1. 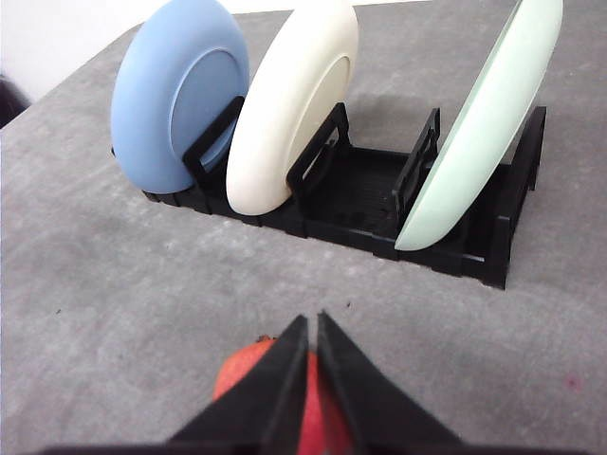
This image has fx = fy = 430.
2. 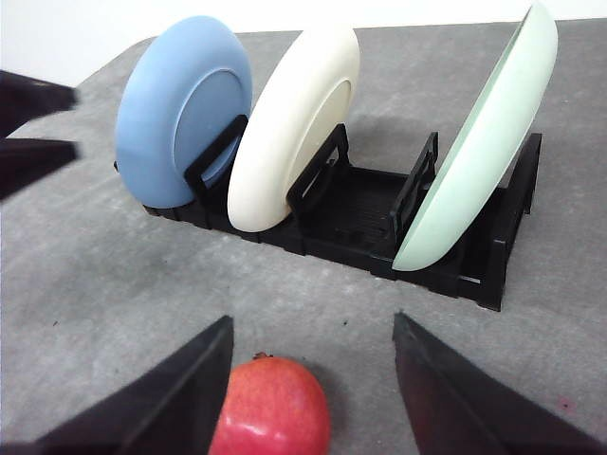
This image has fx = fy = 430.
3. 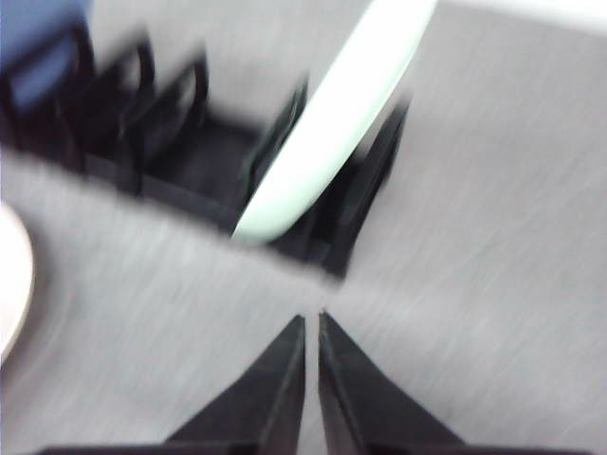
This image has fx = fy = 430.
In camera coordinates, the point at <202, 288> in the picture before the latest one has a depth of 42 centimetres.
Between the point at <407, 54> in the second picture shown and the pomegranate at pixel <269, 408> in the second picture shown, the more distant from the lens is the point at <407, 54> in the second picture shown.
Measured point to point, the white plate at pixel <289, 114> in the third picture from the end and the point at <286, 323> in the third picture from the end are 17 centimetres apart.
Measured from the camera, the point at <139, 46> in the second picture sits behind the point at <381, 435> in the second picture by 67 centimetres.
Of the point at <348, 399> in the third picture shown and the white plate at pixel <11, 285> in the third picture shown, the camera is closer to the point at <348, 399> in the third picture shown.
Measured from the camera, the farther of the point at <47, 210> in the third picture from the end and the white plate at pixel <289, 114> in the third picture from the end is the point at <47, 210> in the third picture from the end.
